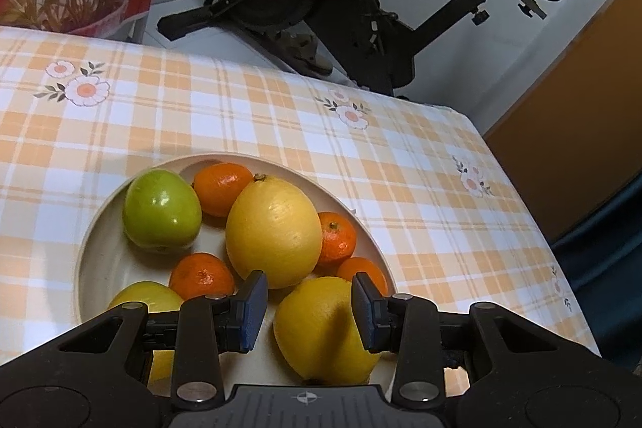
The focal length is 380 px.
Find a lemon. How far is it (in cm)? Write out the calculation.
Pixel: (271, 226)
Endpoints: (228, 216), (320, 250)
Apparent span = sqrt((320 - 228)**2 + (250 - 216)**2) = 98 px
Physical span ~ 5.3 cm
Depth = focal length * physical span / apparent span = 380 * 5.3 / 98 = 20.6 cm
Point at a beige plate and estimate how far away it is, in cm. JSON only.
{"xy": [111, 262], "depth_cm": 18.2}
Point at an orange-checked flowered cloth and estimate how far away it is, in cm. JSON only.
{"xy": [30, 125], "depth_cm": 21.6}
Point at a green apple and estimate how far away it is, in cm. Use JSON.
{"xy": [162, 216], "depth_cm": 18.3}
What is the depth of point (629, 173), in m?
0.601
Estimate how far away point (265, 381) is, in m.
0.190
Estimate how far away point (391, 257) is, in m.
0.296
